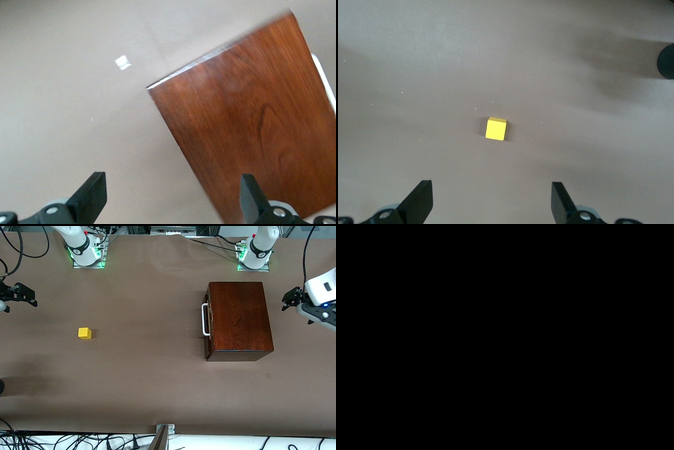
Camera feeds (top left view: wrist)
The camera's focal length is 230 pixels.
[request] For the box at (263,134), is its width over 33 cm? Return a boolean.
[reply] False
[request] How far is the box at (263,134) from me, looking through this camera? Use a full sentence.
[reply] From the lens, the box at (263,134) is about 0.38 m away.
